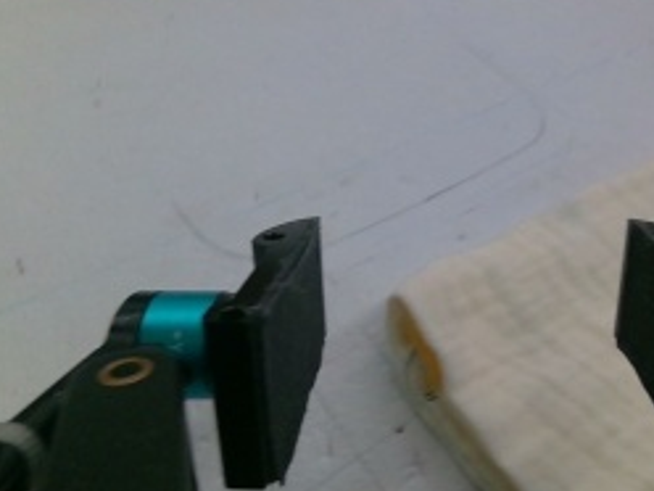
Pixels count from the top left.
What's the distance to the point at (43,75) from the camera position? -> About 218 mm.
what is distance of the point at (581,460) to the camera -> About 130 mm.
Tell me the distance from the viewpoint to the point at (90,88). -> About 215 mm.
From this vantage point, how far off is the point at (505,175)? -> About 195 mm.
depth from camera for the point at (375,233) -> About 175 mm.
